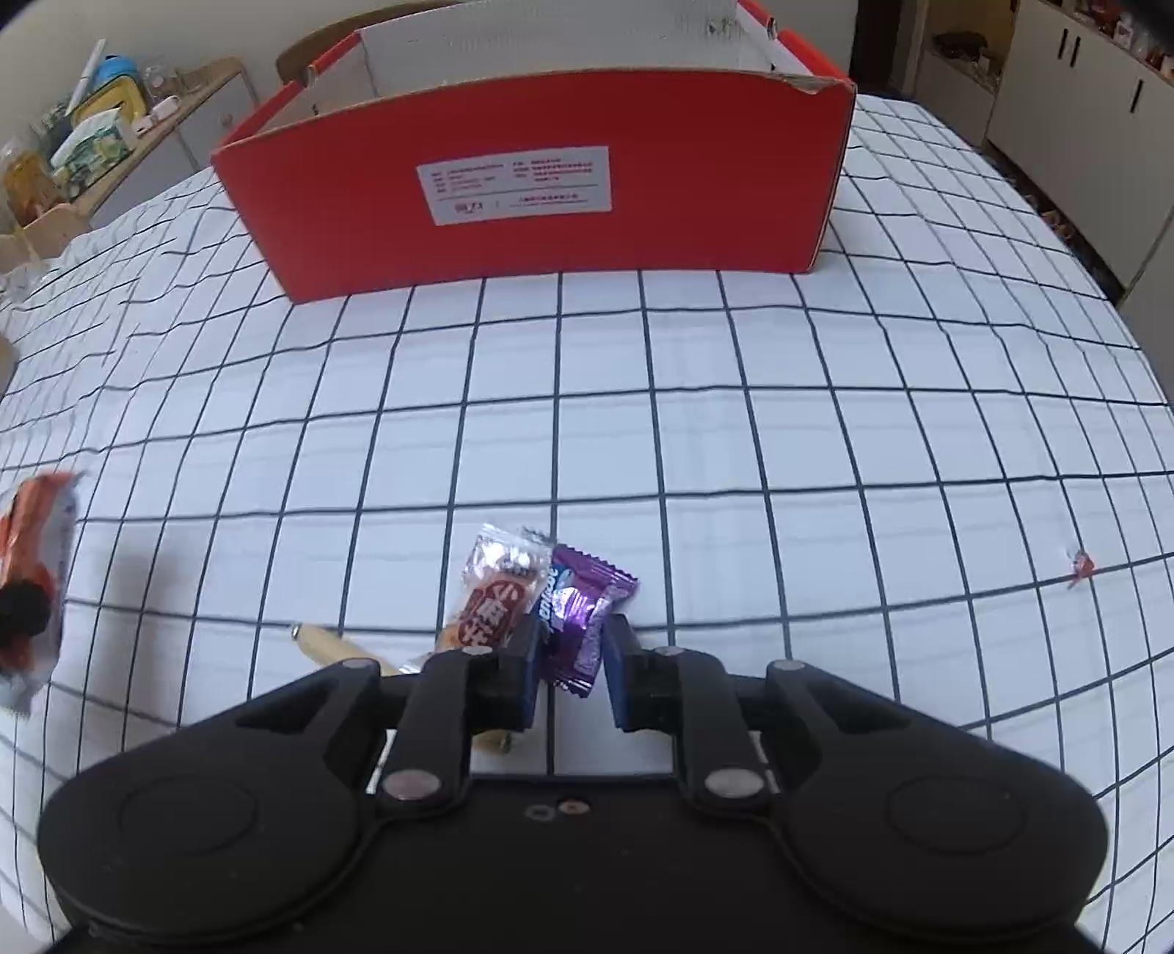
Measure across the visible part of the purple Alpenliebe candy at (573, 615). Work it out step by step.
Real size: about 3.8 cm
Edge pixels: (546, 678), (599, 559)
Size in pixels = sqrt((599 - 546)^2 + (678 - 559)^2) = 130 px
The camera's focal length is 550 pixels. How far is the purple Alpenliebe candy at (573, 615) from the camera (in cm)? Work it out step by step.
Distance from the camera = focal length * real size / size in pixels = 550 * 3.8 / 130 = 16.1 cm
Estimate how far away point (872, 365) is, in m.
0.21
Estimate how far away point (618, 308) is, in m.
0.23
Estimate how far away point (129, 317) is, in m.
0.29
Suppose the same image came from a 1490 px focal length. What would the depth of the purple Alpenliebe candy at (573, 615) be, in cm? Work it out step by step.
Distance from the camera = focal length * real size / size in pixels = 1490 * 3.8 / 130 = 43.6 cm
